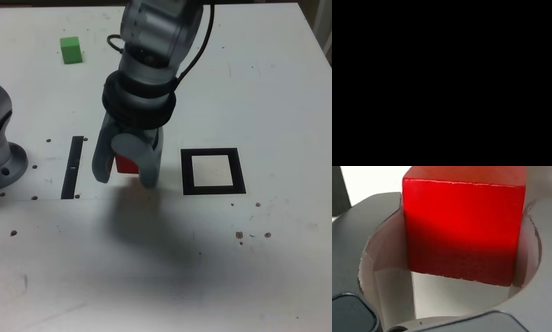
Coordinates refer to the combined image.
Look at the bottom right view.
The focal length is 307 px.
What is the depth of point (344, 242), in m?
0.09
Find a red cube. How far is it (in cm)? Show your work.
Location: (465, 215)
Opposite edges: (403, 211), (522, 217)
Span in the image = sqrt((522 - 403)^2 + (217 - 211)^2) = 119 px
True span: about 4.0 cm
Depth = focal length * true span / span in the image = 307 * 4.0 / 119 = 10.3 cm
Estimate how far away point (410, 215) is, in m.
0.11
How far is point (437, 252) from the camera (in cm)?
11.2
